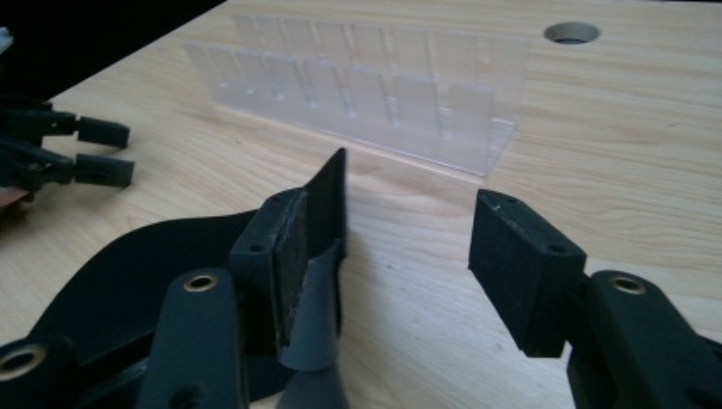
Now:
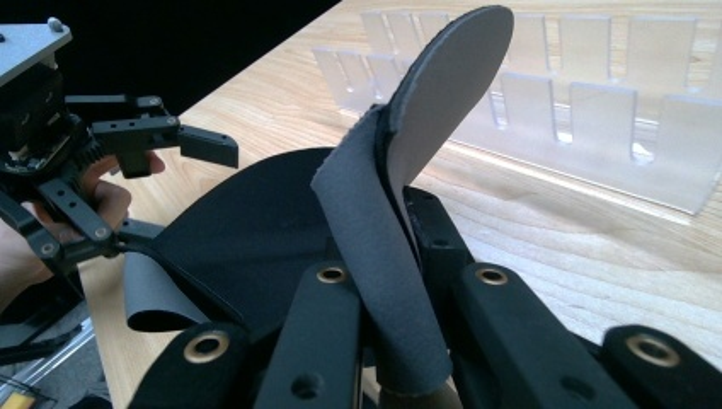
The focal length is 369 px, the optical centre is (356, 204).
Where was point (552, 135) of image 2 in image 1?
[387, 121]
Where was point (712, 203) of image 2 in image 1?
[496, 168]
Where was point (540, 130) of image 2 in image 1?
[378, 117]
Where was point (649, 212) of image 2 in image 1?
[457, 177]
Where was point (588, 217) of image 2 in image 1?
[417, 183]
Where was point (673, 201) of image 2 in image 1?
[470, 168]
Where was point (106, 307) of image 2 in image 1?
out of view
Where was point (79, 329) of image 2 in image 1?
out of view
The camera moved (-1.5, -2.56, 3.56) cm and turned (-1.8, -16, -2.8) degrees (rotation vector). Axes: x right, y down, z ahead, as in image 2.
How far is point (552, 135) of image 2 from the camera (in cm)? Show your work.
Same point in image 1: (387, 121)
Lens distortion: small
Without the rotation = (387, 121) rotated by (1.8, 16, 2.8) degrees = (502, 107)
Disparity in x = 502 − 552 = -50 px
Pixels from centre = 502 − 356 = 146 px
Depth = (focal length × move right − pixels from centre × move ahead) / disparity = (369 × (-1.5) − 146 × 3.56) / (-50) = (-553.5 − 519.76) / (-50) = -1073.26 / (-50) = 21.5 cm
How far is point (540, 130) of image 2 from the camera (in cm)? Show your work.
Same point in image 1: (378, 117)
Lens distortion: small
Without the rotation = (378, 117) rotated by (1.8, 16, 2.8) degrees = (492, 103)
Disparity in x = 492 − 540 = -48 px
Pixels from centre = 492 − 356 = 136 px
Depth = (focal length × move right − pixels from centre × move ahead) / disparity = (369 × (-1.5) − 136 × 3.56) / (-48) = (-553.5 − 484.16) / (-48) = -1037.66 / (-48) = 21.6 cm
